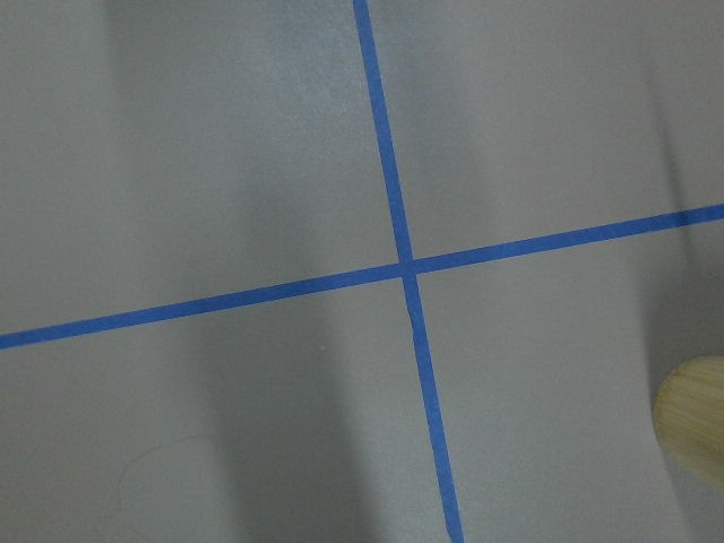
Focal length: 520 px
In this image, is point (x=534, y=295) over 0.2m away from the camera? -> Yes.
